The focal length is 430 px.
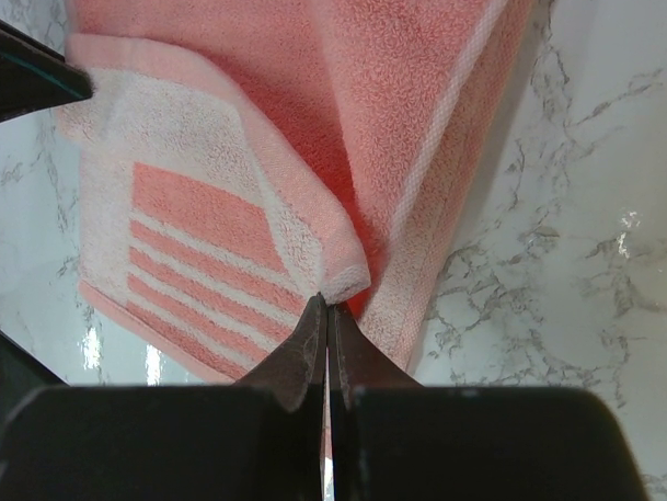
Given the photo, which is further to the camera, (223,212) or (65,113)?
(65,113)

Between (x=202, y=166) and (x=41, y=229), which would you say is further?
(x=41, y=229)

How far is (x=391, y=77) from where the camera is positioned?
0.142 meters

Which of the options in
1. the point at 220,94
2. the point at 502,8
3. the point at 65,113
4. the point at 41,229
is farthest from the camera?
the point at 41,229

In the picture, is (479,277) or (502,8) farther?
(479,277)

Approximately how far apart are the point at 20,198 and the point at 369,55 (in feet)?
1.025

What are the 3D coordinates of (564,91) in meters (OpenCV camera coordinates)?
(0.076, -0.052, 0.140)

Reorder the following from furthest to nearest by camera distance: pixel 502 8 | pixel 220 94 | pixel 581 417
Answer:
pixel 220 94 → pixel 502 8 → pixel 581 417

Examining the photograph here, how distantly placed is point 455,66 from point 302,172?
0.064 meters

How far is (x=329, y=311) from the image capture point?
128 millimetres

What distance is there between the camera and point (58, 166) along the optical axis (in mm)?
293

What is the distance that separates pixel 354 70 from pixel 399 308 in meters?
0.092

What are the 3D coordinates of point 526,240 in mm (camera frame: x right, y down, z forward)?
(70, -4, 154)

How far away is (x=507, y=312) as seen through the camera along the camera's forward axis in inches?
6.38

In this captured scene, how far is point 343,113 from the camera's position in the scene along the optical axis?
15.4 centimetres

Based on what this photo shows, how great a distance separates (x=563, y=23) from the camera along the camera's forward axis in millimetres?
136

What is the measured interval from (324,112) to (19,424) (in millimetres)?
160

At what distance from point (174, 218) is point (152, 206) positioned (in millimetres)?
19

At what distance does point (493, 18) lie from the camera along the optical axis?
0.432ft

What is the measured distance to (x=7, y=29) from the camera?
212mm

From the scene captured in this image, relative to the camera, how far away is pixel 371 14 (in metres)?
0.144

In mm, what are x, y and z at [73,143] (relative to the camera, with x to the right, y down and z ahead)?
(-167, -69, 273)
